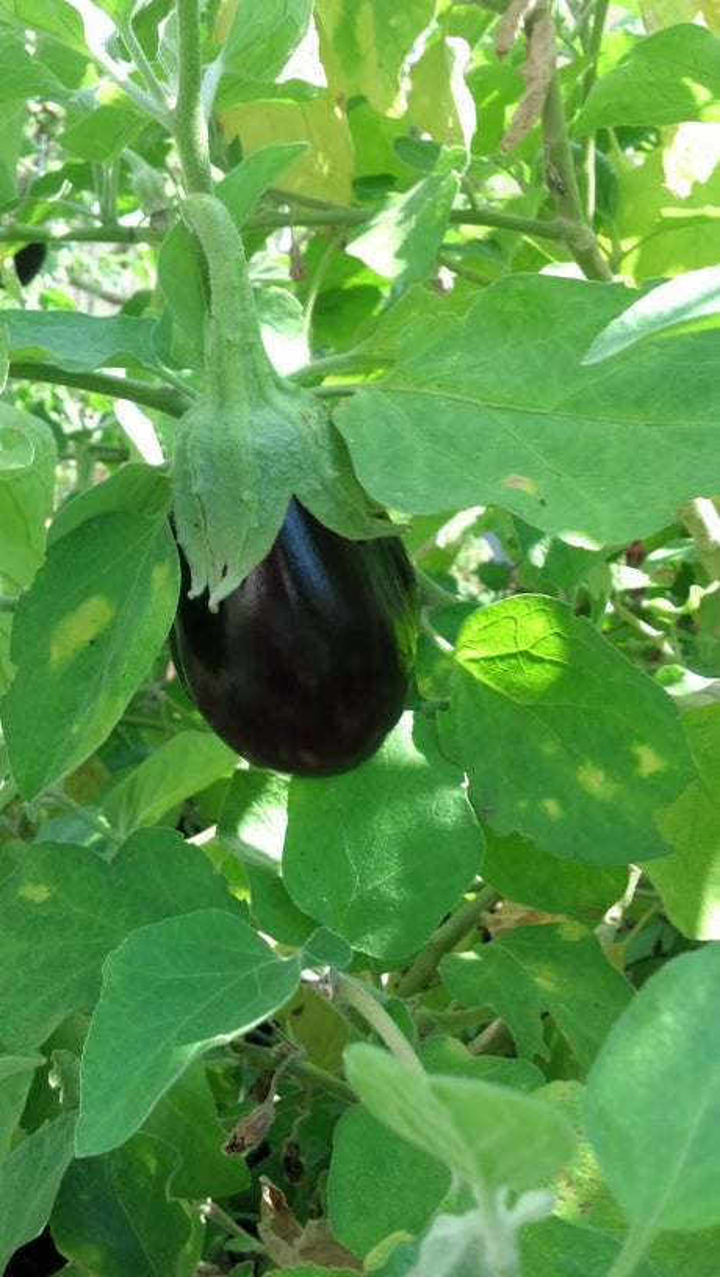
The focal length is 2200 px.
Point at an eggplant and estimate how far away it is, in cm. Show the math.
Position in the image: (306, 648)
Edges: (234, 748), (387, 539)
Apparent size = sqrt((387 - 234)^2 + (748 - 539)^2) = 259 px
Actual size ≈ 8.5 cm
Distance = focal length * actual size / apparent size = 2200 * 8.5 / 259 = 72.2 cm
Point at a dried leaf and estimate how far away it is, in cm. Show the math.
Position in the image: (534, 80)
Edges: (511, 149), (548, 13)
Apparent size = sqrt((548 - 511)^2 + (149 - 13)^2) = 141 px
Actual size ≈ 5.5 cm
Distance = focal length * actual size / apparent size = 2200 * 5.5 / 141 = 85.8 cm
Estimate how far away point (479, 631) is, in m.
0.765
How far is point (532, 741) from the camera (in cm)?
74.6
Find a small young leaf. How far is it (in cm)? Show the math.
Position in the image: (562, 733)
Edges: (475, 614), (656, 855)
Apparent size = sqrt((656 - 475)^2 + (855 - 614)^2) = 301 px
Actual size ≈ 10.1 cm
Distance = focal length * actual size / apparent size = 2200 * 10.1 / 301 = 73.8 cm
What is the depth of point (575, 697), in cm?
74.0
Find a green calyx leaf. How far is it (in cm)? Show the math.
Position in the image: (251, 435)
Edges: (213, 197), (263, 557)
Apparent size = sqrt((263 - 213)^2 + (557 - 197)^2) = 363 px
Actual size ≈ 11.6 cm
Distance = focal length * actual size / apparent size = 2200 * 11.6 / 363 = 70.3 cm
